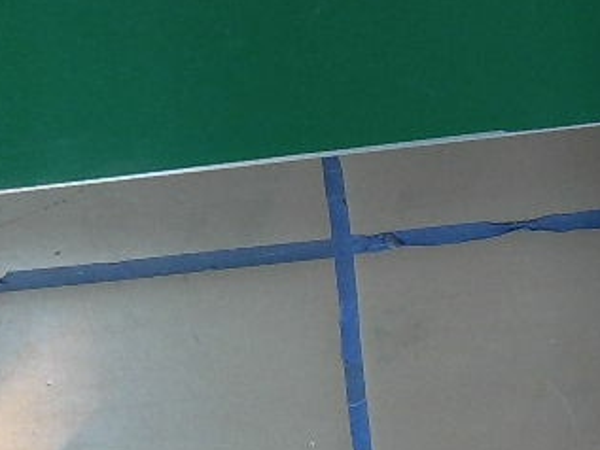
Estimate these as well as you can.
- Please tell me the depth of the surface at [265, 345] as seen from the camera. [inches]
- I'd say 18.1 inches.
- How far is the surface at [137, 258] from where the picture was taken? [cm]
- About 46.0 centimetres.
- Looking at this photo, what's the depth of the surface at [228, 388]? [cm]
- 46.3 centimetres, roughly.
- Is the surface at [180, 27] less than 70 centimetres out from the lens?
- yep
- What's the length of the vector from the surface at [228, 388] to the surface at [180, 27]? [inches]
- It's about 7.5 inches.
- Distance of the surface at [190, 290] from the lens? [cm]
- Depth: 46.0 centimetres.
